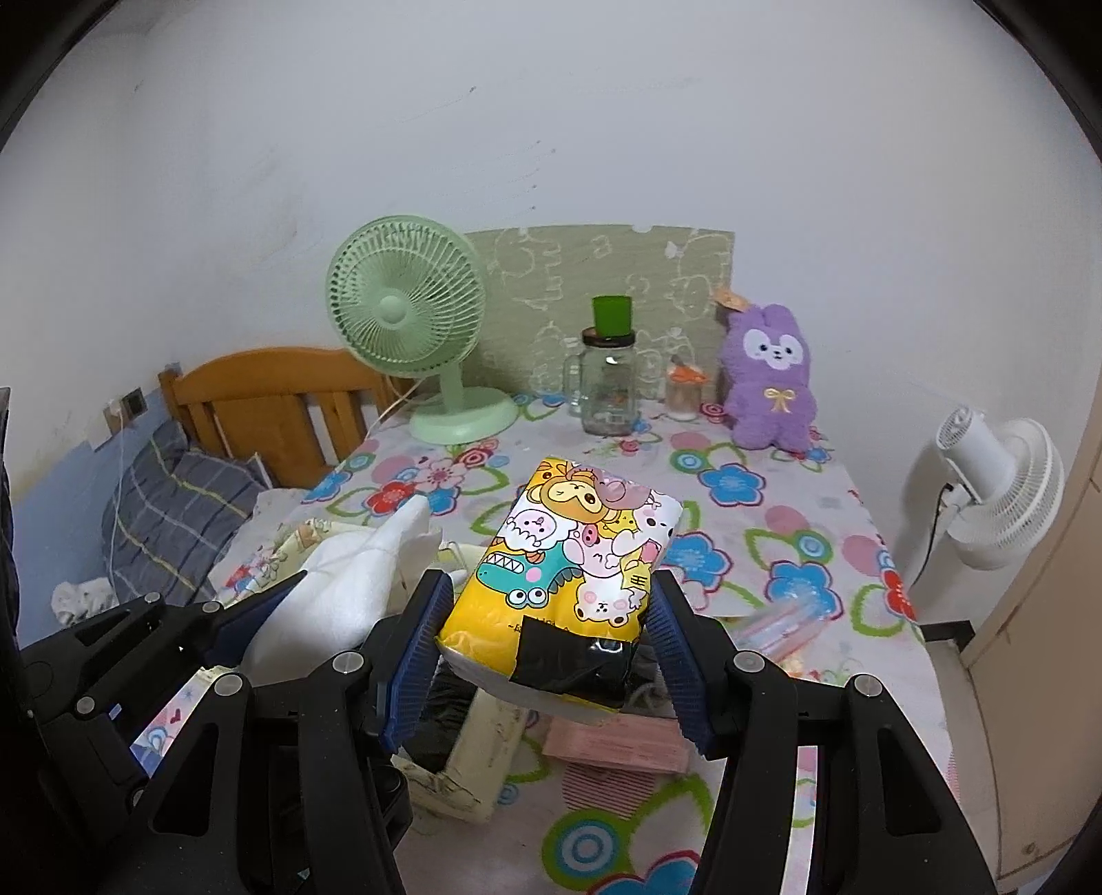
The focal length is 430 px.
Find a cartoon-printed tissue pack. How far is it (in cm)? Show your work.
Location: (572, 571)
Edges: (485, 552), (646, 608)
Apparent size = sqrt((646 - 485)**2 + (608 - 552)**2) = 170 px
Actual size ~ 4.7 cm
Depth = focal length * actual size / apparent size = 430 * 4.7 / 170 = 11.9 cm
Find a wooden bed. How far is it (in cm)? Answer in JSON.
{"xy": [275, 392], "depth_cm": 81.5}
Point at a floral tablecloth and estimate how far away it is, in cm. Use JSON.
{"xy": [757, 523], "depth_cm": 40.5}
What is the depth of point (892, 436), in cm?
59.4
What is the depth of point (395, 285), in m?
0.430
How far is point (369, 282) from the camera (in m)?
0.430
